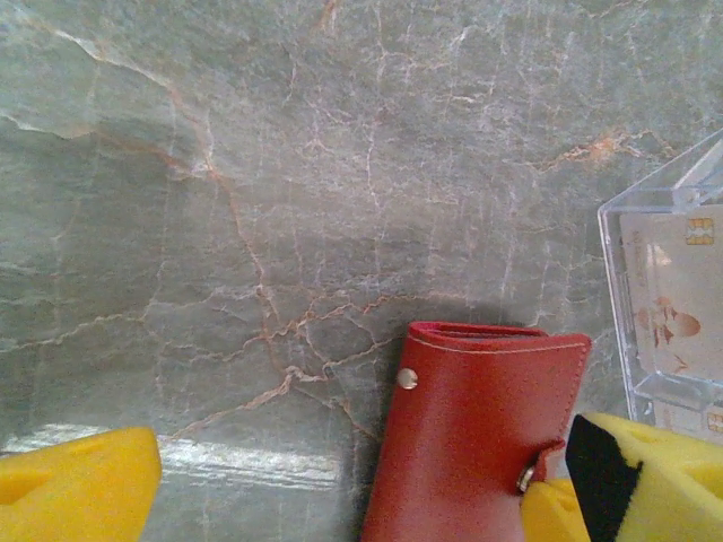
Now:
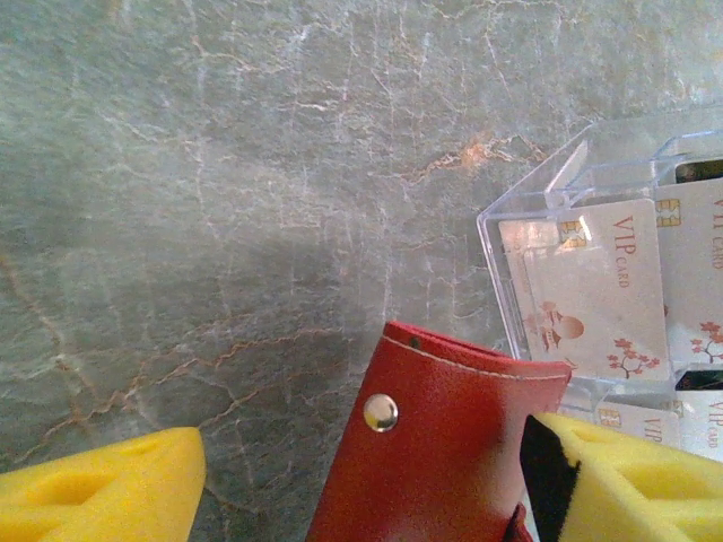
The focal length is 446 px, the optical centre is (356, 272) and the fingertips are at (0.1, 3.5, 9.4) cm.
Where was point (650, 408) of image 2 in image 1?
out of view
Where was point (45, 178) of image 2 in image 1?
[266, 149]
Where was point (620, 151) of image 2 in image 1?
out of view
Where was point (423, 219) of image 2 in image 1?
[547, 206]
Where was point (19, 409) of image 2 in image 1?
[230, 321]
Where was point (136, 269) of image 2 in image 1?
[316, 224]
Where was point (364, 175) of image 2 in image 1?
[499, 162]
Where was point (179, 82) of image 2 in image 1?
[363, 76]
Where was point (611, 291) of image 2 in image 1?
out of view
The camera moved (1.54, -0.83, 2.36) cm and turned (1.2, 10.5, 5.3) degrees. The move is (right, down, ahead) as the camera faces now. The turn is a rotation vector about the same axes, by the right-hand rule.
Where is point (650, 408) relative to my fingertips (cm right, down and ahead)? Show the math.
In image 1: out of view, so can't triangulate
Depth by eye ≈ 20.1 cm
Right of the camera ≈ 13.4 cm
Down from the camera ≈ 6.2 cm
Offset = (right, down, depth) − fingertips = (13.4, 6.2, 20.1) − (0.1, 3.5, 9.4) = (13.3, 2.7, 10.7) cm
Between the fingers? no
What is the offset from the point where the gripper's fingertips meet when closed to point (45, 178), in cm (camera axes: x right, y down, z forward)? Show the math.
In image 1: (266, 149)
Lens distortion: small
Without the rotation = (266, 149) rotated by (-1.2, -10.5, -5.3) degrees = (166, 165)
Shift in x = 166 − 45 = 121 px
Pixels from centre = 166 − 356 = -190 px
Depth = (focal length × move right − pixels from centre × move ahead) ÷ shift = (446 × 1.54 − (-190) × 2.36) ÷ 121 = (686.84 − (-448.4)) ÷ 121 = 1135.24 ÷ 121 = 9.4 cm
Right of the camera = (x − centre x) × depth ÷ focal length = (45 − 356) × 9.4 ÷ 446 = -6.6 cm
Down from the camera = (y − centre y) × depth ÷ focal length = (178 − 272) × 9.4 ÷ 446 = -2.0 cm
Offset = (right, down, depth) − fingertips = (-6.6, -2.0, 9.4) − (0.1, 3.5, 9.4) = (-6.7, -5.5, 0.0) cm
Between the fingers? no
